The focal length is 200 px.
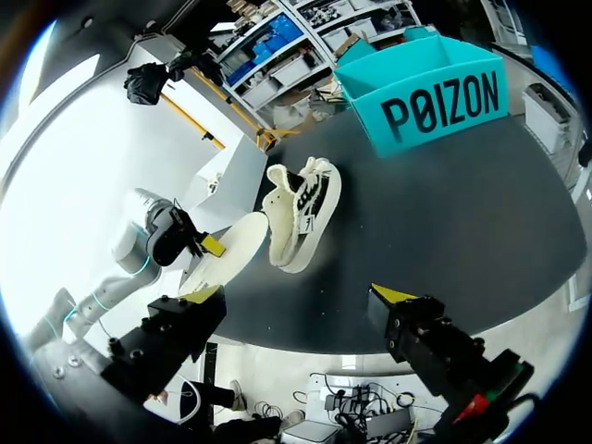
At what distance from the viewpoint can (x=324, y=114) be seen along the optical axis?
1734 mm

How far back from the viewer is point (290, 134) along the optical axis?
2.223 metres

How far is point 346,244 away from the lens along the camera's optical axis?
343 millimetres

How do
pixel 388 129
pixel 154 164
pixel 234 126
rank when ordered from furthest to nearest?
pixel 234 126
pixel 154 164
pixel 388 129

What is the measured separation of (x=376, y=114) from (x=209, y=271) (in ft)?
1.315

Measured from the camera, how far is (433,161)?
0.303 m

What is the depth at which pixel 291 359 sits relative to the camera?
3.203ft

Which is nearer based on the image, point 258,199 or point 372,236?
point 372,236

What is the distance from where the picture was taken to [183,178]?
1.558m

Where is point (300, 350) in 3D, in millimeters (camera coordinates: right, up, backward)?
(5, -228, -287)

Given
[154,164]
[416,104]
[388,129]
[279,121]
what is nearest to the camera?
[416,104]

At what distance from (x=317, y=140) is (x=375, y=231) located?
0.386 metres

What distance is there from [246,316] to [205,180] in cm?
70.1

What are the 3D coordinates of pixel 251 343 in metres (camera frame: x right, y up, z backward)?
(-0.099, -0.267, -0.351)

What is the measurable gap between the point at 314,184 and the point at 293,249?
0.436 feet

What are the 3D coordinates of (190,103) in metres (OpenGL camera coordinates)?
(-1.224, 1.339, -1.681)

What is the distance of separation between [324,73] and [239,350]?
3.033 meters

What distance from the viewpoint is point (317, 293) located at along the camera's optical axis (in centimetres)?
32.7

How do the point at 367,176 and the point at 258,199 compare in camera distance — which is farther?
the point at 258,199

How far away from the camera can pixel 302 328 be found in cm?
30.7

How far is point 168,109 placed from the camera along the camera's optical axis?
1.454 metres

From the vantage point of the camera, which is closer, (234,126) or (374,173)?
(374,173)

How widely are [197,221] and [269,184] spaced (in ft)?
0.957
